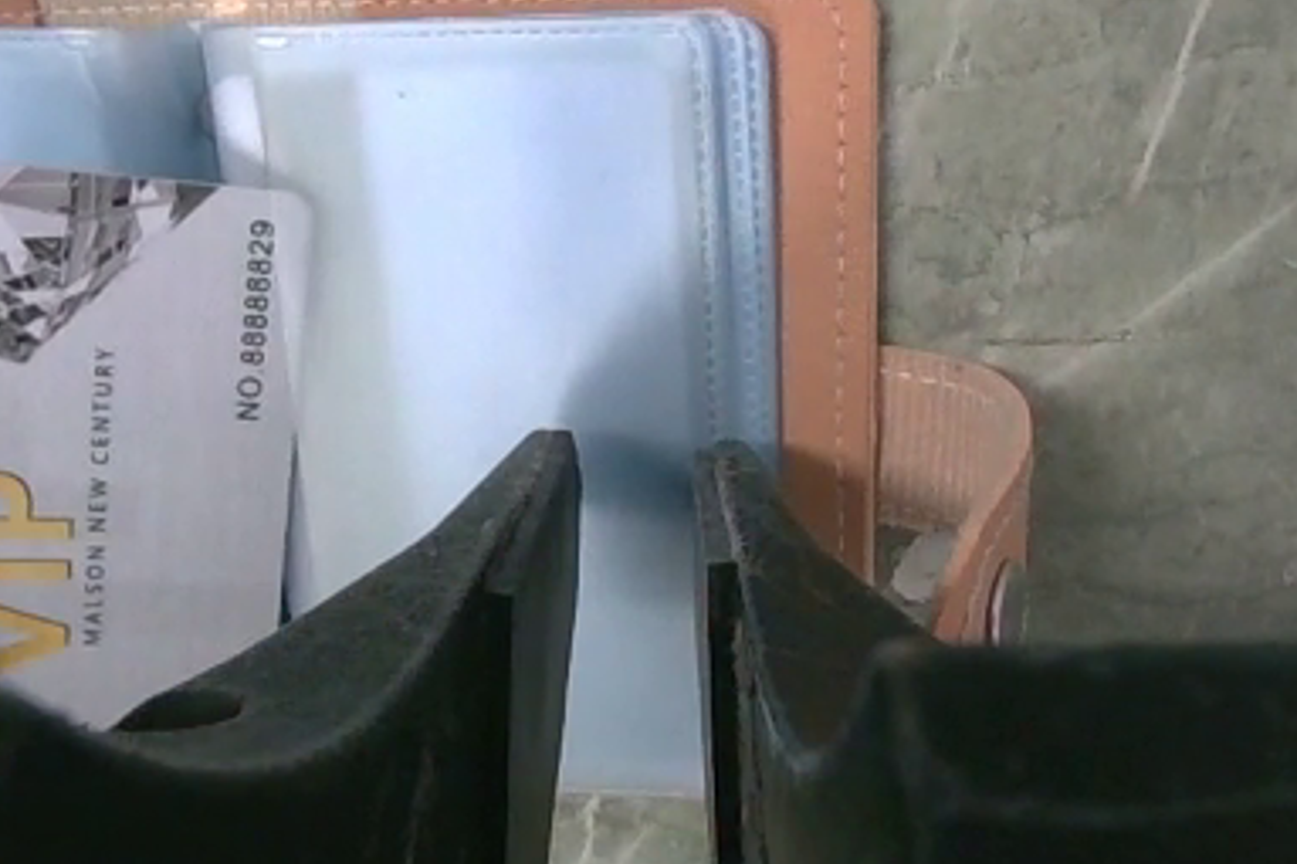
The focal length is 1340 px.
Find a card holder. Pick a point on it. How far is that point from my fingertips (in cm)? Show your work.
Where the fingertips would meet: pixel (658, 456), depth ≈ 14.9 cm
Card holder: pixel (536, 194), depth ≈ 14.4 cm
Forward = object depth − fingertip depth = 14.4 − 14.9 = -0.5 cm
Right of the fingertips ≈ -1.3 cm
Down from the fingertips ≈ -2.9 cm
Distance = √(forward² + right² + down²) = √((-0.5)² + (-1.3)² + (-2.9)²) = 3.2 cm
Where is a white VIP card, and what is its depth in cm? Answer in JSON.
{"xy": [38, 364], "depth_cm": 15.2}
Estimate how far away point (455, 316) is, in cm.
15.1
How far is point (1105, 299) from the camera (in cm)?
14.1
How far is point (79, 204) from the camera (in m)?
0.150
